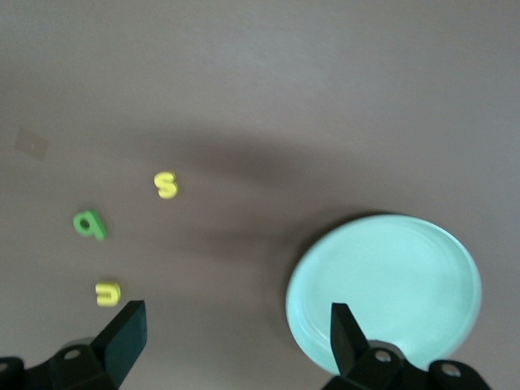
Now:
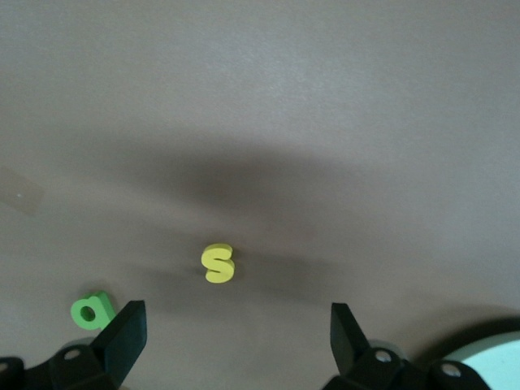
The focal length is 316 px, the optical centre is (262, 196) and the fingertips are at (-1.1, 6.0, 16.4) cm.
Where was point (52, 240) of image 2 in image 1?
[57, 176]
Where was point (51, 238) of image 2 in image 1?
[56, 174]
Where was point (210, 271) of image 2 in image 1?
[161, 190]
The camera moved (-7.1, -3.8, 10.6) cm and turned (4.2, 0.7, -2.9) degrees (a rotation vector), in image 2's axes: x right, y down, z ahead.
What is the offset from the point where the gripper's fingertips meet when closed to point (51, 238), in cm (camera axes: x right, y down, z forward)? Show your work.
In image 1: (56, 174)
Lens distortion: small
With the camera's turn undone = (56, 174) rotated by (-4.2, -0.7, 2.9) degrees = (52, 187)
Shift in y = 187 − 238 = -51 px
Pixels from centre = 187 − 196 = -9 px
Depth = (focal length × move down − pixels from centre × move ahead) / shift = (316 × (-3.8) − (-9) × 10.6) / (-51) = (-1200.8 − (-95.4)) / (-51) = -1105.4 / (-51) = 21.7 cm
Right of the camera ≈ -14.7 cm
Down from the camera ≈ 2.9 cm
From the fingertips = (right, down, depth) − fingertips = (-14.7, 2.9, 21.7) − (-1.1, 6.0, 16.4) = (-13.6, -3.1, 5.3) cm
Between the fingers? no
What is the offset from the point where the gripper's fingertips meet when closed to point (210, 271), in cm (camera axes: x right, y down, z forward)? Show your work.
In image 1: (161, 190)
Lens distortion: small
With the camera's turn undone = (161, 190) rotated by (-4.2, -0.7, 2.9) degrees = (157, 208)
Shift in y = 208 − 271 = -63 px
Pixels from centre = 208 − 196 = 12 px
Depth = (focal length × move down − pixels from centre × move ahead) / shift = (316 × (-3.8) − 12 × 10.6) / (-63) = (-1200.8 − 127.2) / (-63) = -1328 / (-63) = 21.1 cm
Right of the camera = (x − centre x) × depth / focal length = (210 − 262) × 21.1 / 316 = -3.5 cm
Down from the camera = (y − centre y) × depth / focal length = (271 − 196) × 21.1 / 316 = 5.0 cm
From the fingertips = (right, down, depth) − fingertips = (-3.5, 5.0, 21.1) − (-1.1, 6.0, 16.4) = (-2.4, -1.0, 4.7) cm
Between the fingers? no
